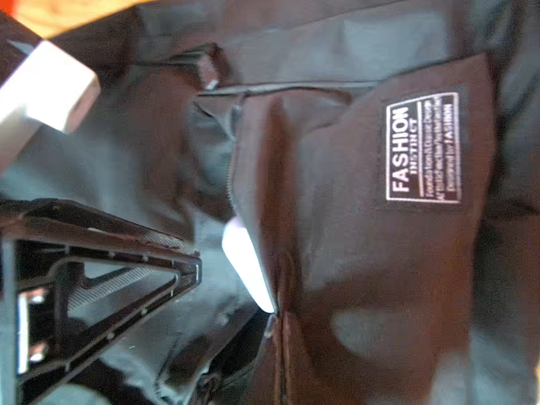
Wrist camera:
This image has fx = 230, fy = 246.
Operator: What's the distance to the label at (422,149) from the camera position? Use centimetres. Digits only.
Robot: 9.7
Operator: How wide do my fingers need to spread to hold the label at (422,149)? Use centimetres. Digits only.
Robot: 3.0
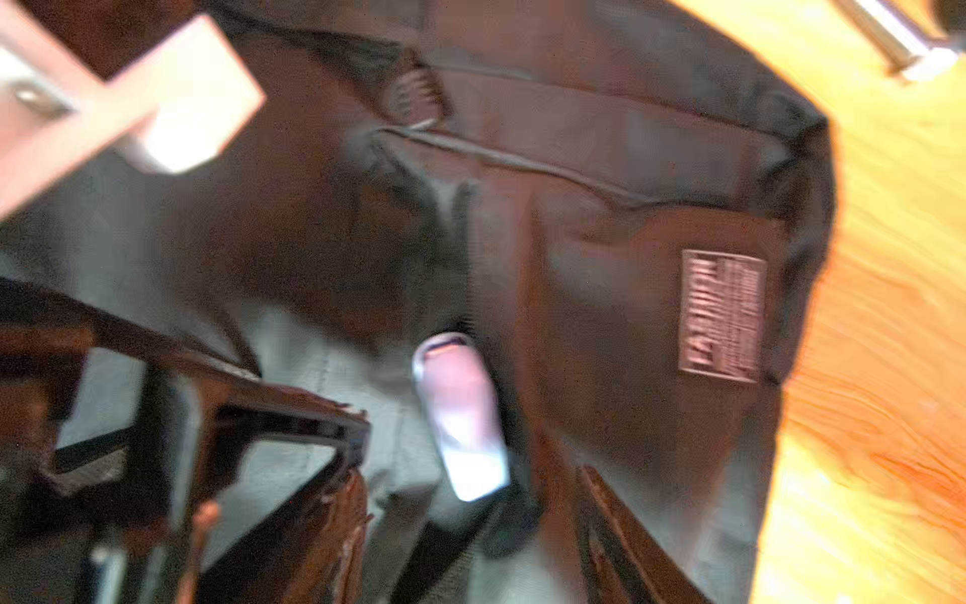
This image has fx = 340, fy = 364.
Operator: What's the distance to the label at (722,280) from the camera position? Use centimetres. Digits only.
Robot: 13.0
